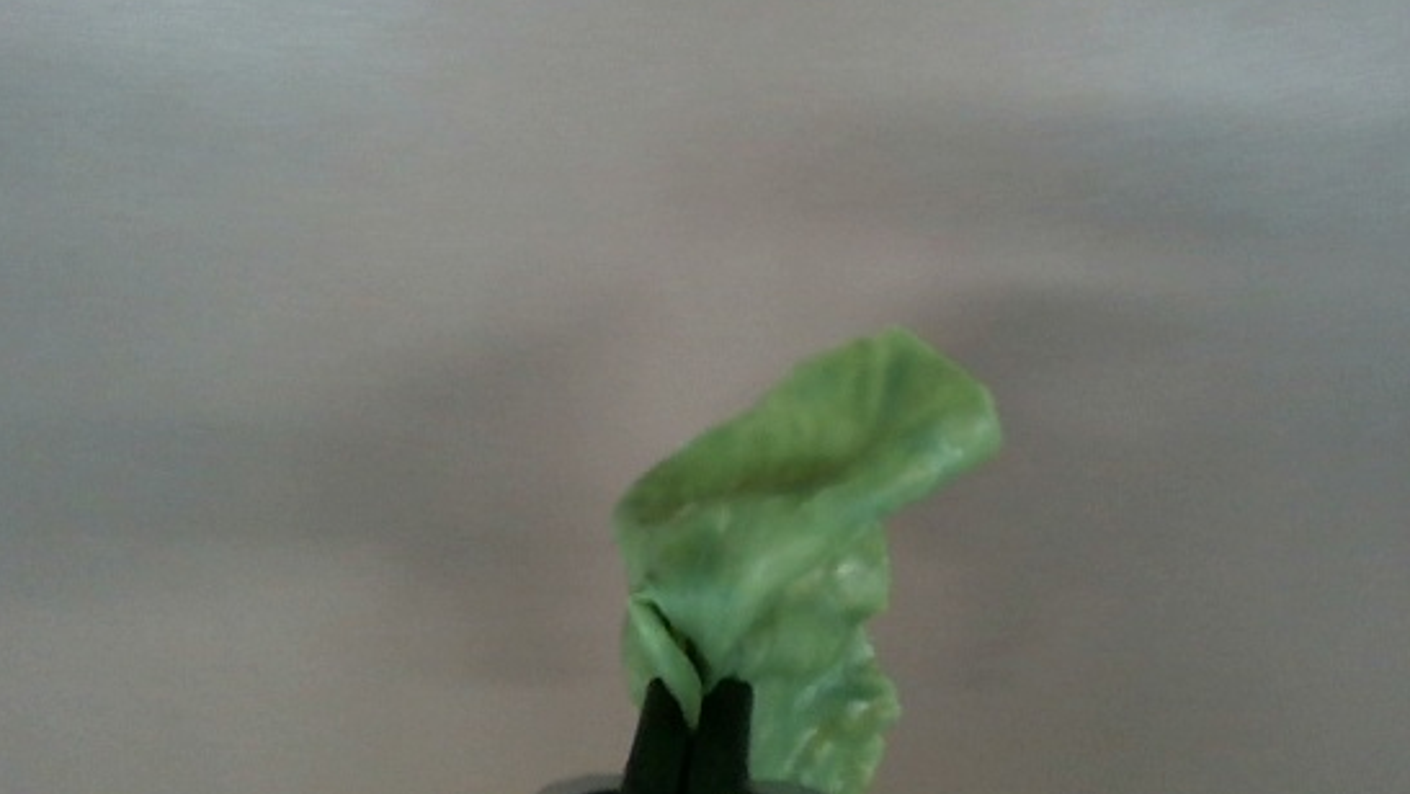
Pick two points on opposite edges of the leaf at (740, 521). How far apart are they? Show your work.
Real size ≈ 4.5 cm
Edges: (635, 482), (891, 578)
Size in the image = √((891 − 635)² + (578 − 482)²) = 273 px
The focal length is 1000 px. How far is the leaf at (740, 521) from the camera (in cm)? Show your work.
Distance from the camera = focal length × real size ÷ size in the image = 1000 × 4.5 ÷ 273 = 16.5 cm
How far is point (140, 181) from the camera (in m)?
0.254
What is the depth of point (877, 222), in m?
0.273
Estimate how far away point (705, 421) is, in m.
0.285
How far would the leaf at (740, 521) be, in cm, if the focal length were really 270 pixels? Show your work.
Distance from the camera = focal length × real size ÷ size in the image = 270 × 4.5 ÷ 273 = 4.5 cm
